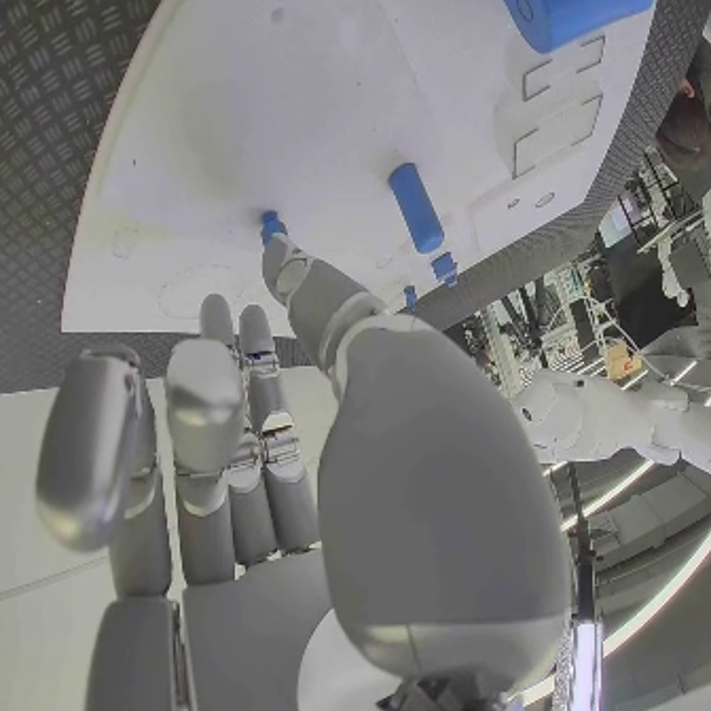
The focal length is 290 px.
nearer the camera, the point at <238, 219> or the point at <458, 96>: The point at <458, 96>.
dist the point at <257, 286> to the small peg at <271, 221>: 8 cm.
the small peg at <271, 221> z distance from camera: 15 cm.
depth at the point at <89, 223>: 9 cm.
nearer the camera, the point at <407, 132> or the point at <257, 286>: The point at <407, 132>.
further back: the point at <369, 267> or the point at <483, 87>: The point at <369, 267>.
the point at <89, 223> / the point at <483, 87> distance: 20 cm.
